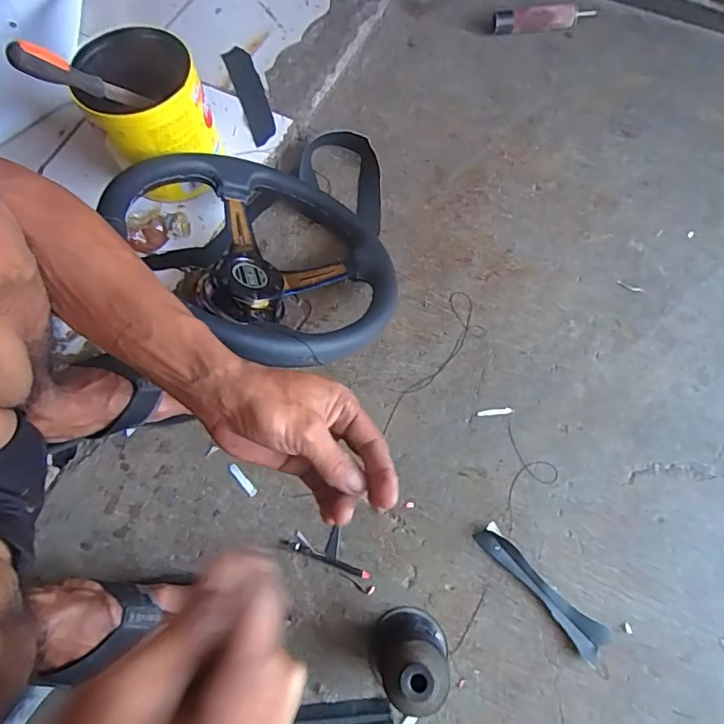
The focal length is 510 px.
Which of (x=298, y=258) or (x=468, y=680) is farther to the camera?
(x=298, y=258)

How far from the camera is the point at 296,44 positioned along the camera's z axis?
80.7cm

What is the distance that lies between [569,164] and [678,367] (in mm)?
330

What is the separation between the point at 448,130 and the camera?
2.499ft

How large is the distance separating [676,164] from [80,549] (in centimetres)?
94.0

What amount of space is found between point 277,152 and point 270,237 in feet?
0.459

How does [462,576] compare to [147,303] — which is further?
[462,576]

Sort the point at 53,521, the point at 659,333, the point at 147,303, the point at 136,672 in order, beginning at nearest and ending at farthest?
1. the point at 136,672
2. the point at 147,303
3. the point at 53,521
4. the point at 659,333

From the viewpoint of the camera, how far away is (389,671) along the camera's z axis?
0.414 meters

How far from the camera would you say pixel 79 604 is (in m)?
0.499

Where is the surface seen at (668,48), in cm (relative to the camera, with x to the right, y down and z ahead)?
(49.9, -51.0, 82.3)

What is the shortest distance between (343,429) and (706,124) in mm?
775

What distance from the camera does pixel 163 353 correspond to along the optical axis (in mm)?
352

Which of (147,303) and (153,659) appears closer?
(153,659)

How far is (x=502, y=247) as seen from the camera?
69.4 cm

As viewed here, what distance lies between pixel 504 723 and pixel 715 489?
0.350 m

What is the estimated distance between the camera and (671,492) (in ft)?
1.912

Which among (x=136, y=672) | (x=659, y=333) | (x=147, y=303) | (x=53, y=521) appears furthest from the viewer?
(x=659, y=333)

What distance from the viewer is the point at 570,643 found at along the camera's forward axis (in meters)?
0.529

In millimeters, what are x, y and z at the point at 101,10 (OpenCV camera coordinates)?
(-468, -631, 908)

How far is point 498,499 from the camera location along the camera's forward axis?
58.1 cm

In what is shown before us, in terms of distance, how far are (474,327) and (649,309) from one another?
23.3 centimetres

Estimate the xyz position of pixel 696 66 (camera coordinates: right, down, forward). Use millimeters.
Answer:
(536, -473, 809)
